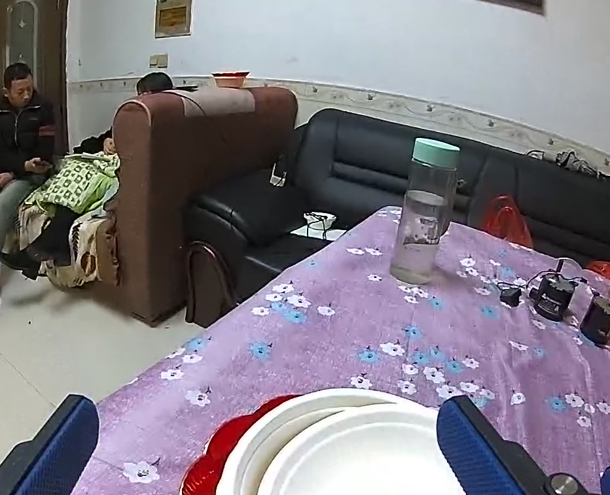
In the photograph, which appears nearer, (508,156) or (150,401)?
(150,401)

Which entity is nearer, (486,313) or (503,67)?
(486,313)

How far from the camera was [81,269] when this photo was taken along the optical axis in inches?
60.57

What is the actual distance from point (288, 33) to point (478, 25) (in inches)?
37.49

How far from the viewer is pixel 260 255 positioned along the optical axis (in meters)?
1.400

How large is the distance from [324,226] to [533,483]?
1.566 metres

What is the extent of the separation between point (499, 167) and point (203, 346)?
1491 mm

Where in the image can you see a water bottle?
(423, 211)

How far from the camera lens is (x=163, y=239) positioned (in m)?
1.444

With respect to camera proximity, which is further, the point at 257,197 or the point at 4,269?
the point at 4,269

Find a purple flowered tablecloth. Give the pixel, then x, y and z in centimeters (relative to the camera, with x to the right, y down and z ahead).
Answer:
[333,322], at (3.4, 8.7, 46.3)

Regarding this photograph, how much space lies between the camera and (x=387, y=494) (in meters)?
0.191

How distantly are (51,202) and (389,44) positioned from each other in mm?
1733

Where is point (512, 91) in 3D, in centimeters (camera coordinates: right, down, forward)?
(94.1, -70.9, 154.4)

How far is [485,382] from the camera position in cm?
39.6

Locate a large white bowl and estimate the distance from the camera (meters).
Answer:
(271,441), 0.210 meters

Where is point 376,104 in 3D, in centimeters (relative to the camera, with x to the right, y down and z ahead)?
(35.3, -69.2, 184.3)

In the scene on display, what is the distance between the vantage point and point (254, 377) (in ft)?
1.193

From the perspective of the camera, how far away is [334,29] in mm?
1795

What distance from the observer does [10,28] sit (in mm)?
1995
